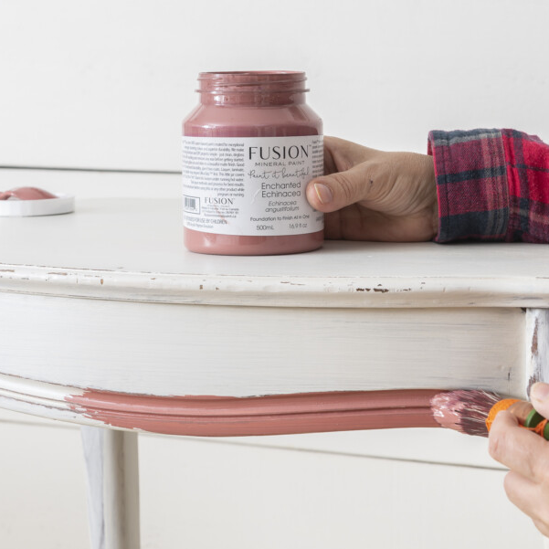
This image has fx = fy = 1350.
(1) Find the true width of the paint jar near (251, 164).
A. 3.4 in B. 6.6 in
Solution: A
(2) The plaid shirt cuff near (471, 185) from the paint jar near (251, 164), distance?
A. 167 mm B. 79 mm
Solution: A
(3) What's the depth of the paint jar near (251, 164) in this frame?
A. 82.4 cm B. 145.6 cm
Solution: A
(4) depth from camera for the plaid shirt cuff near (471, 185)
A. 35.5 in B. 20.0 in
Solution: A
